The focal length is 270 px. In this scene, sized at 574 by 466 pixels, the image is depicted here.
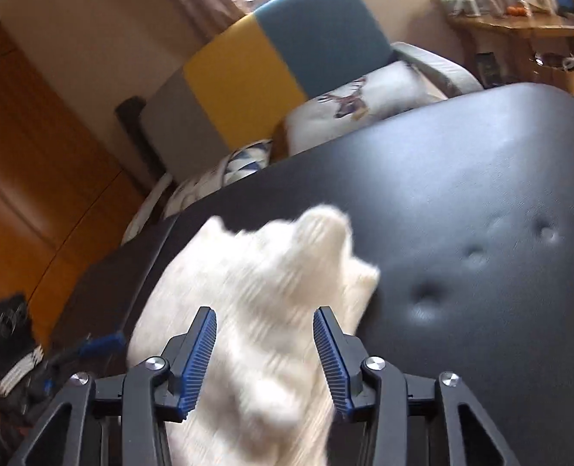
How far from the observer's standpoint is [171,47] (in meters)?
0.98

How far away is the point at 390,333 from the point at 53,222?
1618mm

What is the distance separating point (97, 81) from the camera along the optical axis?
1.09 metres

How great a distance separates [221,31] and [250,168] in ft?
2.21

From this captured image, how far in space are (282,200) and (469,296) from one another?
266 millimetres

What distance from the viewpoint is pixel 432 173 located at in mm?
243

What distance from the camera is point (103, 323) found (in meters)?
0.43

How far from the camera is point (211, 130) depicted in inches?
39.89

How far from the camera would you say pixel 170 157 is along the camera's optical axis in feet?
3.73

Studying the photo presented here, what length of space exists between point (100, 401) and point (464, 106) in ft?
1.47

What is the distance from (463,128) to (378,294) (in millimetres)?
241

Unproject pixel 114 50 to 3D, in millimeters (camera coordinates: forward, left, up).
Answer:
(960, 921, 1036)

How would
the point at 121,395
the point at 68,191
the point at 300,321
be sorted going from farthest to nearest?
the point at 68,191, the point at 300,321, the point at 121,395

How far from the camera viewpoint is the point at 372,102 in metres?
0.62

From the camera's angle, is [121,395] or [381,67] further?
[381,67]

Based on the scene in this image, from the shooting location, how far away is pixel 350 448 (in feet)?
0.40

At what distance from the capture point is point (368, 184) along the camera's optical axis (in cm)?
28.7

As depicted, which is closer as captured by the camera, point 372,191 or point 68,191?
point 372,191

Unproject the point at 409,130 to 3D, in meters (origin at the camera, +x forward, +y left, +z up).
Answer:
(0.314, -0.169, 0.140)

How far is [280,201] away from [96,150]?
1.69 metres

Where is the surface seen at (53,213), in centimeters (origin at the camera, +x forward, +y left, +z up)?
(104.4, 130.2, 12.4)

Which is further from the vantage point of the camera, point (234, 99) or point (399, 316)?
point (234, 99)

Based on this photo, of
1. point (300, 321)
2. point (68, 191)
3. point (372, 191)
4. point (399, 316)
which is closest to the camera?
point (300, 321)
